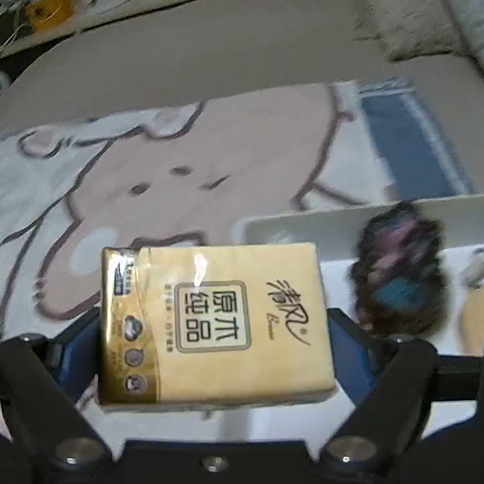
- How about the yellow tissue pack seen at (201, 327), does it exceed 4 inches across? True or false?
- false
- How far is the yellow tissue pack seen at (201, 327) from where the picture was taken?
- around 4.9 inches
